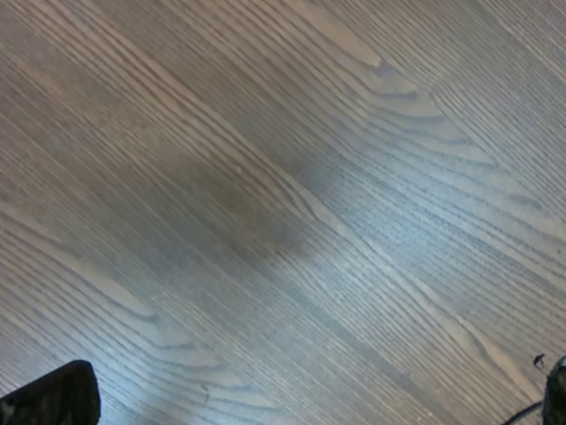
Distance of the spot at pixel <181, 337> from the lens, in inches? Roughly 15.6 inches from the viewpoint.
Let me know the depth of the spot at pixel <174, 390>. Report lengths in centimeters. Estimated at 39.8 centimeters.
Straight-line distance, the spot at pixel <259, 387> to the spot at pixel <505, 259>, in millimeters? They're about 241 millimeters apart.
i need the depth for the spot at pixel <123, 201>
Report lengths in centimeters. The depth is 38.8 centimeters.
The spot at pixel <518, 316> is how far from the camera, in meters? 0.388 meters or so.
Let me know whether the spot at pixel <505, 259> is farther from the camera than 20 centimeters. yes
